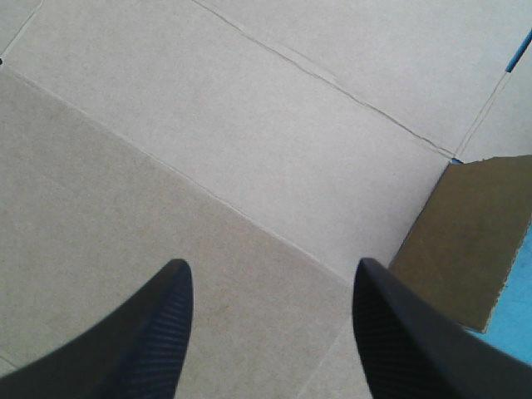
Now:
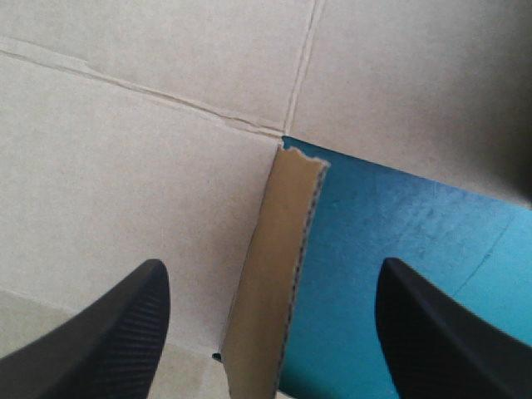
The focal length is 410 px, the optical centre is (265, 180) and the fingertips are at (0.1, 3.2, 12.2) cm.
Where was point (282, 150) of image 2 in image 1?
[455, 165]
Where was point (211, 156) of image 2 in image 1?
[400, 158]
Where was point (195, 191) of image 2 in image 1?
[384, 178]
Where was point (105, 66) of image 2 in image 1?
[346, 83]
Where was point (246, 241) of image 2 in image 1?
[411, 221]
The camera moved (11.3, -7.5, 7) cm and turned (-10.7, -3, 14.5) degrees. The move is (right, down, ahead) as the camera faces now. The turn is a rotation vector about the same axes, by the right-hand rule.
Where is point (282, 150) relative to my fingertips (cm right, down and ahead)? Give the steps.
In image 1: (455, 165)
Lens distortion: small
Without the rotation = (455, 165) rotated by (10.7, 3, -14.5) degrees = (469, 33)
Disparity in x = 469 - 282 = 187 px
Pixels from centre = 469 - 265 = 204 px
Depth = (focal length * move right - pixels from centre * move ahead) / disparity = (410 * 11.3 - 204 * 7) / 187 = (4633 - 1428) / 187 = 3205 / 187 = 17.1 cm
Right of the camera = (x - centre x) * depth / focal length = (282 - 265) * 17.1 / 410 = 0.7 cm
Down from the camera = (y - centre y) * depth / focal length = (150 - 180) * 17.1 / 410 = -1.3 cm
From the fingertips = (right, down, depth) - fingertips = (0.7, -1.3, 17.1) - (0.1, 3.2, 12.2) = (0.6, -4.5, 4.9) cm
Is that point where the fingertips would close? no
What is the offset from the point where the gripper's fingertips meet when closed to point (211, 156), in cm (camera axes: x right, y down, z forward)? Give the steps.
In image 1: (400, 158)
Lens distortion: small
Without the rotation = (400, 158) rotated by (10.7, 3, -14.5) degrees = (409, 41)
Disparity in x = 409 - 211 = 198 px
Pixels from centre = 409 - 265 = 144 px
Depth = (focal length * move right - pixels from centre * move ahead) / disparity = (410 * 11.3 - 144 * 7) / 198 = (4633 - 1008) / 198 = 3625 / 198 = 18.3 cm
Right of the camera = (x - centre x) * depth / focal length = (211 - 265) * 18.3 / 410 = -2.4 cm
Down from the camera = (y - centre y) * depth / focal length = (156 - 180) * 18.3 / 410 = -1.1 cm
From the fingertips = (right, down, depth) - fingertips = (-2.4, -1.1, 18.3) - (0.1, 3.2, 12.2) = (-2.5, -4.3, 6.1) cm
Is that point where the fingertips would close? no
